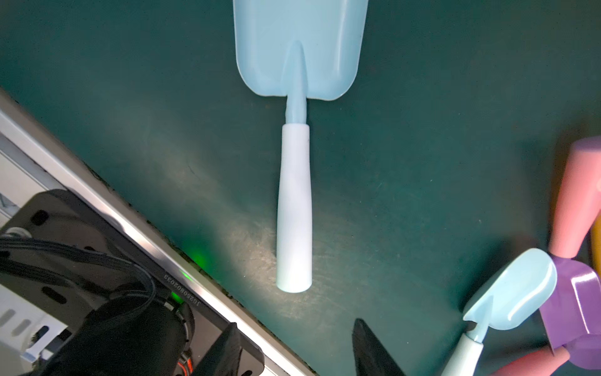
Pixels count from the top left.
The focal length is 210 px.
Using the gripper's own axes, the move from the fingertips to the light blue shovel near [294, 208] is 0.2 centimeters left, 2.5 centimeters up and 4.8 centimeters forward.
